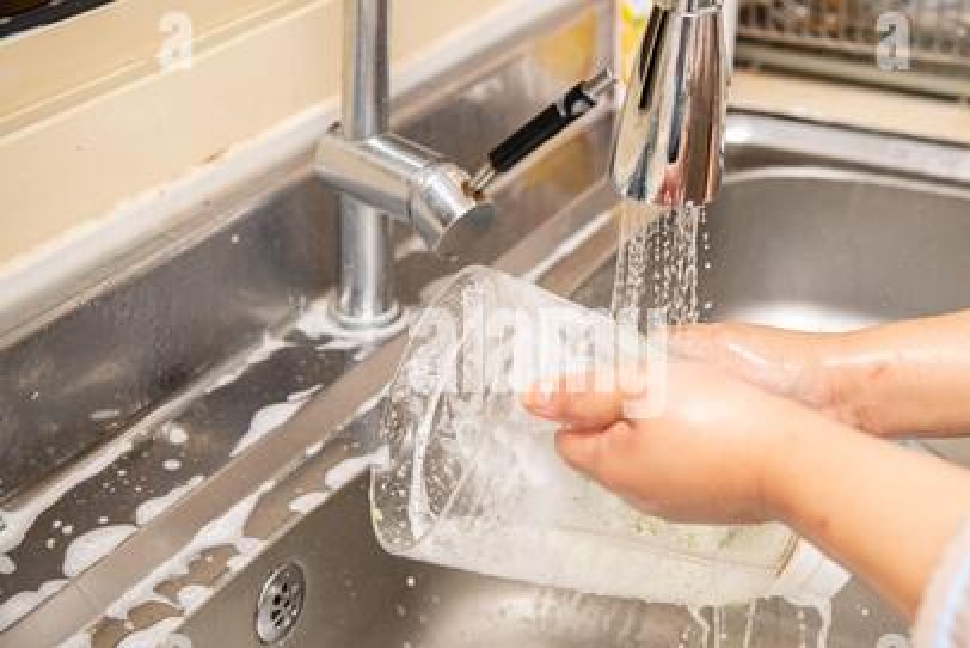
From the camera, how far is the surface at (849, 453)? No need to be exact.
1.1 m.
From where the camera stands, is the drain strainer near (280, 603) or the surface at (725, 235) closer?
The drain strainer near (280, 603).
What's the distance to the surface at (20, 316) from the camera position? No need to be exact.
1.3 m.
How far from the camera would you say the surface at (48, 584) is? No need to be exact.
1.2 m.
